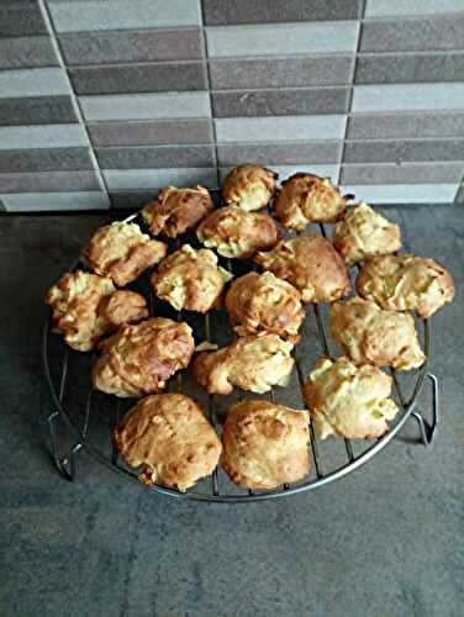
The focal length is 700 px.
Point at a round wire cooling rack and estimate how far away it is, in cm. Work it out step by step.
Position in the image: (105, 414)
Edges: (53, 402), (438, 414)
Span in pixels = √((438 − 53)² + (414 − 402)²) = 385 px
Actual span ≈ 32.9 cm
Depth = focal length × actual span ÷ span in pixels = 700 × 32.9 ÷ 385 = 59.8 cm
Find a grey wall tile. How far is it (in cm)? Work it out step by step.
Position in the image: (281, 38)
Edges: (207, 42), (357, 35)
Span in pixels = √((357 − 207)² + (42 − 35)²) = 150 px
Actual span ≈ 12.1 cm
Depth = focal length × actual span ÷ span in pixels = 700 × 12.1 ÷ 150 = 56.5 cm
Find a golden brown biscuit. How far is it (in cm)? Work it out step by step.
Position in the image: (168, 441)
Edges: (125, 416), (215, 468)
Span in pixels = √((215 − 125)² + (468 − 416)²) = 104 px
Actual span ≈ 7.3 cm
Depth = focal length × actual span ÷ span in pixels = 700 × 7.3 ÷ 104 = 49.1 cm
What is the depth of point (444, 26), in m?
0.560
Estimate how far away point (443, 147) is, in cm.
64.6
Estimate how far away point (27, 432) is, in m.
0.607
